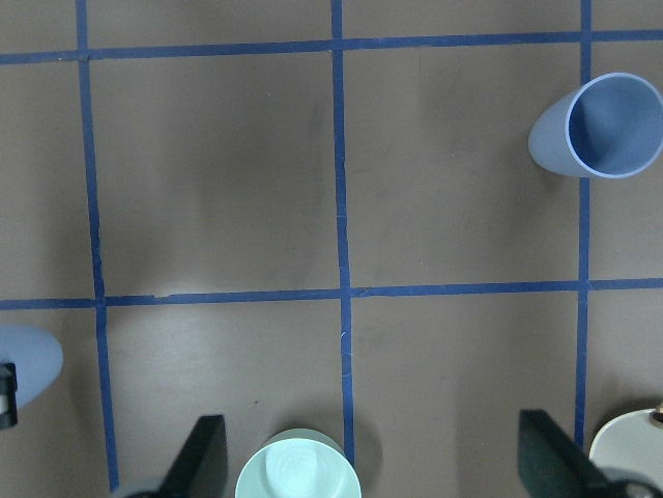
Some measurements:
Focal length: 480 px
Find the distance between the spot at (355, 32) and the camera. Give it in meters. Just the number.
0.454
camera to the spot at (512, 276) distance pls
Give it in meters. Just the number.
0.478
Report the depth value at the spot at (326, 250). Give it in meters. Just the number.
0.476
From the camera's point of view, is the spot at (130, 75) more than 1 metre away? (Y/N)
N
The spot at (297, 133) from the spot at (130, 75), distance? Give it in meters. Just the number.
0.169
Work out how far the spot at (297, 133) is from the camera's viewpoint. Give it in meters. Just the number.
0.464
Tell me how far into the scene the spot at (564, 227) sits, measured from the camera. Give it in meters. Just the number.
0.473
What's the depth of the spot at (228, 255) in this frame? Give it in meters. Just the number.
0.477
